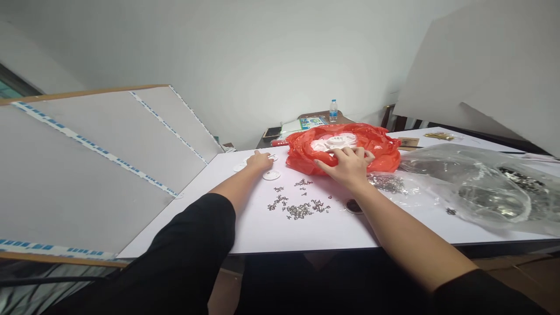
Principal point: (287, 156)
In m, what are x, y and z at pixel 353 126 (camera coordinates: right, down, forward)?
(0.306, -0.187, 0.642)

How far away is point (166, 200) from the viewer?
1.614ft

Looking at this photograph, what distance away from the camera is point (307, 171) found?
19.30 inches

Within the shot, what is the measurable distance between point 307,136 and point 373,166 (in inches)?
9.44

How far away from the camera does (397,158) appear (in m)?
0.428

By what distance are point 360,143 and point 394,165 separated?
0.133 m

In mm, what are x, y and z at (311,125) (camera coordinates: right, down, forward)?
(192, -351, 1138)

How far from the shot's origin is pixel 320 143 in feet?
1.933

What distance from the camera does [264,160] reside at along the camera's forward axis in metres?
0.501

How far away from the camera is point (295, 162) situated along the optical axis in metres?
0.530

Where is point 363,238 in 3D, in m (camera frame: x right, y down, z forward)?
(0.160, 0.227, 0.290)

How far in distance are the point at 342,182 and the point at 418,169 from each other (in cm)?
28.8

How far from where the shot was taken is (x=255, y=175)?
0.442 m

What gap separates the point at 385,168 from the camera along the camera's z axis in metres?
0.415

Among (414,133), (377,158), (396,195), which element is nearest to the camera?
(396,195)

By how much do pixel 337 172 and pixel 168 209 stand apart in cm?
59.1

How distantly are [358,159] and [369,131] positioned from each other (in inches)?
13.16

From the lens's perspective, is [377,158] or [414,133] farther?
[414,133]

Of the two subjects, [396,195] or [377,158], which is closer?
[396,195]

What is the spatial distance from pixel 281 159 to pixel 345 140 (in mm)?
288

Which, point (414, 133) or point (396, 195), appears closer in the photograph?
point (396, 195)

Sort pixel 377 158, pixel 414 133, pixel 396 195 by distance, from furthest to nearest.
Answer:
pixel 414 133
pixel 377 158
pixel 396 195

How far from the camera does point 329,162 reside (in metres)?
0.349
